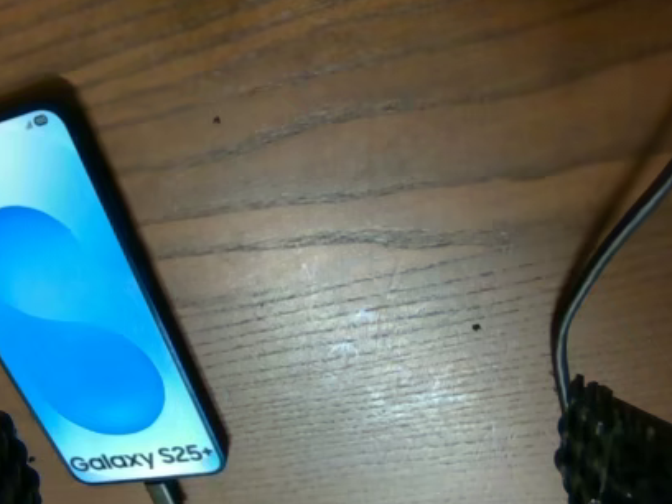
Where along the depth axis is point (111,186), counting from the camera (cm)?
About 17.0 cm.

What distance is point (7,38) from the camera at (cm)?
About 15.0 cm.

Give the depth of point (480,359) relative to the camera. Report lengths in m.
About 0.196 m.

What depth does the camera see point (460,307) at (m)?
About 0.187 m.

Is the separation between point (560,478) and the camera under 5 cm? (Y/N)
N.

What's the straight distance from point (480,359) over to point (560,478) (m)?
About 0.106 m.

